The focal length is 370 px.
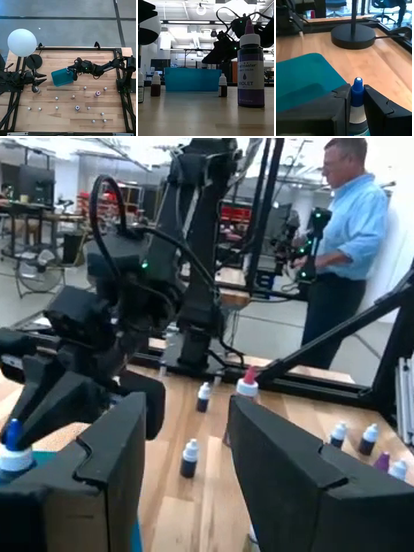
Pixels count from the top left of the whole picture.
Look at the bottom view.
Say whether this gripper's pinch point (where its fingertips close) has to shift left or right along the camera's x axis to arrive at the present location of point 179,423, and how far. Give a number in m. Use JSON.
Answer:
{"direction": "left", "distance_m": 0.040}

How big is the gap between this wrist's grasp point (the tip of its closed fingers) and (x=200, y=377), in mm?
654

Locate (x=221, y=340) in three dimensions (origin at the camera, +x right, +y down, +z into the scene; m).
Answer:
(0.025, -0.010, 0.721)

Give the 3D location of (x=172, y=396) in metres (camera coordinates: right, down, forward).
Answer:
(-0.065, 0.092, 0.671)

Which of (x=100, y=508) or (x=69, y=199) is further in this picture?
(x=69, y=199)

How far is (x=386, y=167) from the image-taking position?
13.104 ft

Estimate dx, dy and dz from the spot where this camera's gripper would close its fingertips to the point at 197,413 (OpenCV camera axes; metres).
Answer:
(-0.015, 0.096, 0.523)

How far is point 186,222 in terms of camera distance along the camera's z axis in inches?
18.25

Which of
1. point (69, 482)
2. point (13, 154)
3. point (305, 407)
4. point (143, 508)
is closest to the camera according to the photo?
point (69, 482)

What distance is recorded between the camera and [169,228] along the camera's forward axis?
454 mm

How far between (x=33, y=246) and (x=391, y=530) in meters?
5.113

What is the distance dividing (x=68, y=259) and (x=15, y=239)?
2.496 feet

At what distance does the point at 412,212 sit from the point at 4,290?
4575 millimetres

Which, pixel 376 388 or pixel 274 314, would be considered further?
pixel 274 314

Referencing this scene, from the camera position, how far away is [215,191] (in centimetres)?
55.7

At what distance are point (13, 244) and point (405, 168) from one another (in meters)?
4.428

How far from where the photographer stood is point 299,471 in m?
0.070

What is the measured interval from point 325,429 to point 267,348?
2561 mm

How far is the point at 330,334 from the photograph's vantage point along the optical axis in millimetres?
767

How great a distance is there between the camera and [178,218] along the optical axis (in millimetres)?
463

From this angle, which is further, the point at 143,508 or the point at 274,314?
the point at 274,314

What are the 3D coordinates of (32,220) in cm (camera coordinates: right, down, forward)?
(-219.2, -157.5, 445.1)

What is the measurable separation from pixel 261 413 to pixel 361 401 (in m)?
0.766

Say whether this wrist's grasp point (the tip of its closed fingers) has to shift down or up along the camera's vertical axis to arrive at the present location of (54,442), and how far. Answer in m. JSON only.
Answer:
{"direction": "down", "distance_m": 0.109}

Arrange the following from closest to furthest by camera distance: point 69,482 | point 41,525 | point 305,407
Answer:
point 41,525
point 69,482
point 305,407

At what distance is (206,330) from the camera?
0.718m

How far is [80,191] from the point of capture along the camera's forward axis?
4493 mm
